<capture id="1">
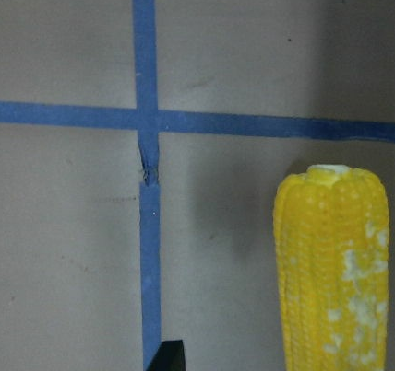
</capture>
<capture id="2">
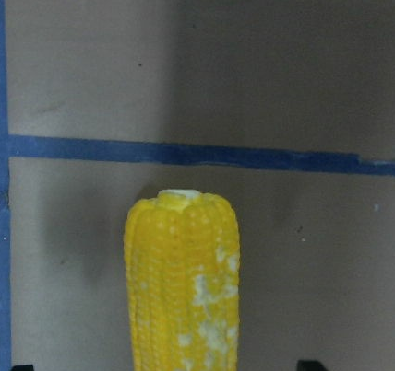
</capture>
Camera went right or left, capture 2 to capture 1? left
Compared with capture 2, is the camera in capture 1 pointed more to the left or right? left
